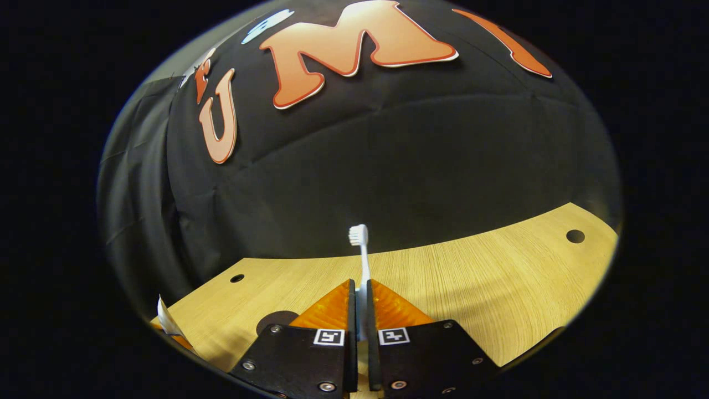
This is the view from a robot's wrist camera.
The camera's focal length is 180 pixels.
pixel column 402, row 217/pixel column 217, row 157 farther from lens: pixel column 217, row 157
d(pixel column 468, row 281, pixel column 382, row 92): 368 mm
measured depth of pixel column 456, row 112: 211 mm
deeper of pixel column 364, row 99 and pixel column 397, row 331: pixel column 364, row 99
